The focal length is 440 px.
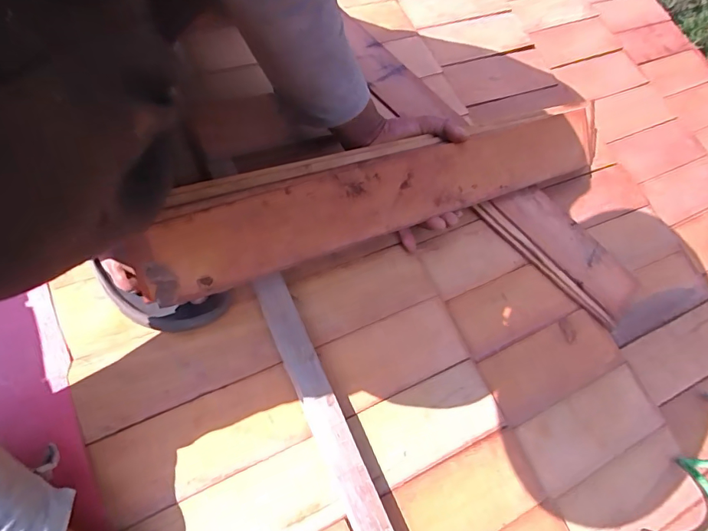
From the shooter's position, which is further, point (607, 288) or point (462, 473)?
point (607, 288)

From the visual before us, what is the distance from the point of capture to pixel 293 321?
0.468 m

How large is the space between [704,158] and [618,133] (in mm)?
141

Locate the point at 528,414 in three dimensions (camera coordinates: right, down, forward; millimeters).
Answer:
(203, 174, 511)

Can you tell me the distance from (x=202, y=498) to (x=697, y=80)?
1.108m

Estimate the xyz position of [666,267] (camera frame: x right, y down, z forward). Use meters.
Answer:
(0.448, 0.003, 0.628)

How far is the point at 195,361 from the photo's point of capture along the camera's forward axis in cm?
45.3

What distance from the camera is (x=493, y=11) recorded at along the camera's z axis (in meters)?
0.815

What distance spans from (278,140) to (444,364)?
1.164ft

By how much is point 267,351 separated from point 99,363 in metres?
0.164

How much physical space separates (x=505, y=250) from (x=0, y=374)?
57.5 cm

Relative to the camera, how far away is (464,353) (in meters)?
0.518

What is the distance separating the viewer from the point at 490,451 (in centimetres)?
48.5

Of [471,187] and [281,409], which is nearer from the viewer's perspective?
[281,409]

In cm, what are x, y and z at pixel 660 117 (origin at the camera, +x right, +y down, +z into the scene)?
(57.5, -27.7, 82.3)

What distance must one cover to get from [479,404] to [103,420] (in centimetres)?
39.1

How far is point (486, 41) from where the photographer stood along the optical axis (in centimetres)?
76.9

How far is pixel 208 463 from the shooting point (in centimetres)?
42.3

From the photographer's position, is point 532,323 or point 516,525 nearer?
point 516,525

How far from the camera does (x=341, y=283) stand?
520mm

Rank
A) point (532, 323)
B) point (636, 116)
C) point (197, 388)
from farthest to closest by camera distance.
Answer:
point (636, 116), point (532, 323), point (197, 388)

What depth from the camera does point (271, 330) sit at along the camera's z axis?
471 mm

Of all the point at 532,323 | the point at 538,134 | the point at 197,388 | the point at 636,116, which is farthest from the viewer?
the point at 636,116
